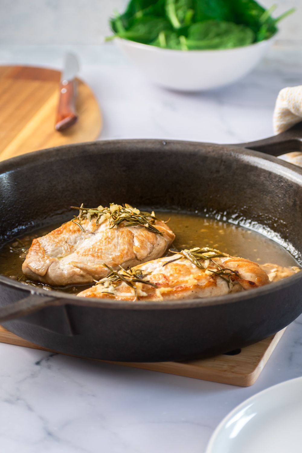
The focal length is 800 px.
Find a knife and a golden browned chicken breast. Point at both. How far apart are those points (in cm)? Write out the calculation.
Knife: pixel (67, 94), depth ≈ 102.0 cm
Golden browned chicken breast: pixel (181, 277), depth ≈ 69.3 cm
Offset in the image plane ≈ 25.2 cm
Depth offset = 102.0 − 69.3 = 32.7 cm
Distance = √(offset in the image plane² + depth offset²) = √(25.2² + 32.7²) = 41.3 cm
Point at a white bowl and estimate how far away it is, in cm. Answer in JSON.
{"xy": [194, 65], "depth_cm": 100.2}
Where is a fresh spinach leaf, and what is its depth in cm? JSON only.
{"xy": [218, 36], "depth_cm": 104.0}
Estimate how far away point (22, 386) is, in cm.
66.6
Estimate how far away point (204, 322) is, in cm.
62.9
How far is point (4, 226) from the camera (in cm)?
80.2
